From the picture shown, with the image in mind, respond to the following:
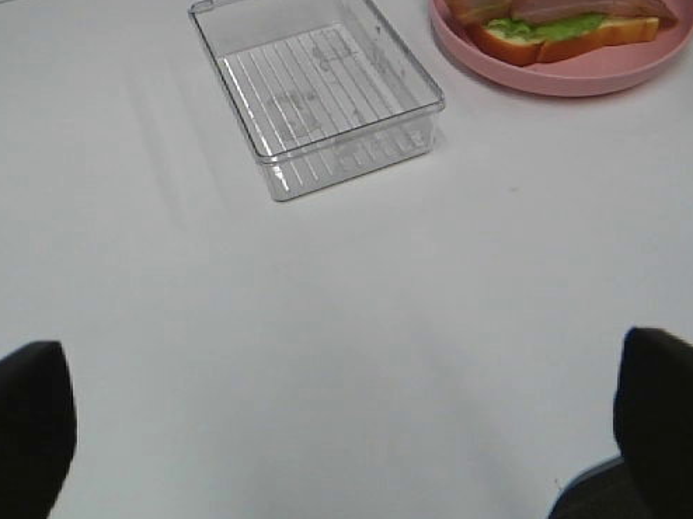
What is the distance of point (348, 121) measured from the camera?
0.515 m

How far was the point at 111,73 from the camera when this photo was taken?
1.841ft

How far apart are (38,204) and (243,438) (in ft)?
0.762

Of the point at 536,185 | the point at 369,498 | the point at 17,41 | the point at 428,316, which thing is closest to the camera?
the point at 369,498

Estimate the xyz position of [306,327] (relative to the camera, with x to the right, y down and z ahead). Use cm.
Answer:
(-2.4, 4.0, 41.2)

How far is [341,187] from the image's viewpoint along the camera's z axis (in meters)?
0.476

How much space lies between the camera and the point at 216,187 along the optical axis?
48.2cm

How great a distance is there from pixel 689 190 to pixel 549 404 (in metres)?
0.189

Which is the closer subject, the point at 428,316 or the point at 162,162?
the point at 428,316

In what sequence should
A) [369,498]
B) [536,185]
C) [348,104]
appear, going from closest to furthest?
[369,498] < [536,185] < [348,104]

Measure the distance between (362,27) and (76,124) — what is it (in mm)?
237

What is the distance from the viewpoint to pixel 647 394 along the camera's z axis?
0.371ft

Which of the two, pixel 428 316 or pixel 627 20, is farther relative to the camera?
pixel 627 20

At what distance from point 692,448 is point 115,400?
342mm

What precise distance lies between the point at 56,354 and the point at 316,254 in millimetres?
329

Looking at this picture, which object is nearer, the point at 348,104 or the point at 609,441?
the point at 609,441

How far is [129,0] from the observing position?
62.2 cm

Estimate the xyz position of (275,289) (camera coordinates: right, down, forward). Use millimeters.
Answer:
(-44, 18, 429)

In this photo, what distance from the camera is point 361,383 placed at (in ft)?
1.279

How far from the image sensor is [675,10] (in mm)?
547

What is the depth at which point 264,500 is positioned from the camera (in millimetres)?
356

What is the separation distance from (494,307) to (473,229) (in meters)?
0.060

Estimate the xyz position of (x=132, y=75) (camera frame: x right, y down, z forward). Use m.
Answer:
(-0.176, -0.151, 0.558)
